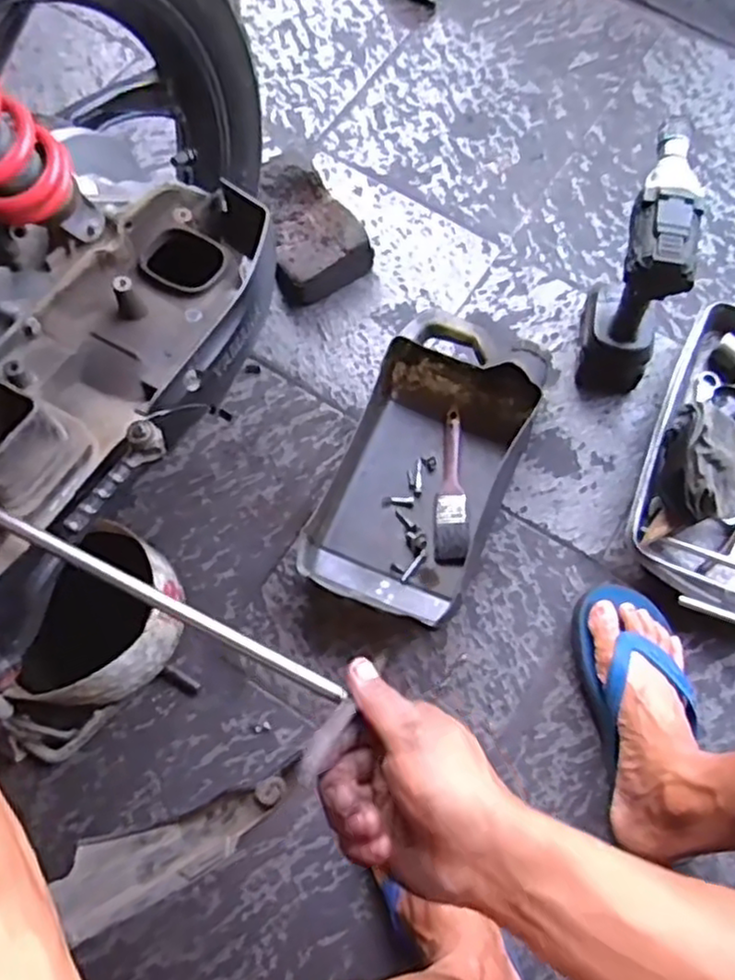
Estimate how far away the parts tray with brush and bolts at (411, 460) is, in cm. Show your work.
Opposite edges: (480, 326), (363, 604)
Physical size across the view ~ 32.3 cm
Size in pixels = sqrt((480 - 363)**2 + (604 - 326)**2) = 302 px
Focal length ~ 690 px
Depth = focal length * physical size / size in pixels = 690 * 32.3 / 302 = 73.8 cm
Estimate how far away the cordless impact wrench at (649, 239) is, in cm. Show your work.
Opposite edges: (690, 129), (577, 385)
Physical size across the view ~ 29.3 cm
Size in pixels = sqrt((690 - 577)**2 + (385 - 129)**2) = 280 px
Depth = focal length * physical size / size in pixels = 690 * 29.3 / 280 = 72.2 cm
